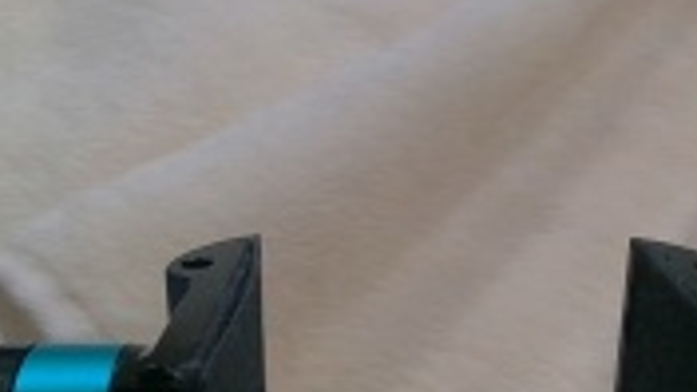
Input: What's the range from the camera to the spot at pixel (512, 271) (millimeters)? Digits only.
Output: 198
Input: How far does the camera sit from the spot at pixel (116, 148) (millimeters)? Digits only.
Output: 214
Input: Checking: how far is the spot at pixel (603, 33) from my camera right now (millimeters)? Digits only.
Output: 250
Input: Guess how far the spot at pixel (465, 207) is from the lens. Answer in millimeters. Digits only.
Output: 206
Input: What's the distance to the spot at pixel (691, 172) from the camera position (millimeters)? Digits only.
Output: 226
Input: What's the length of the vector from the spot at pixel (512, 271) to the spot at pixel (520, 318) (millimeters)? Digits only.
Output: 14
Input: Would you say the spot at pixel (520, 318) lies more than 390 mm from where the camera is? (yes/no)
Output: no
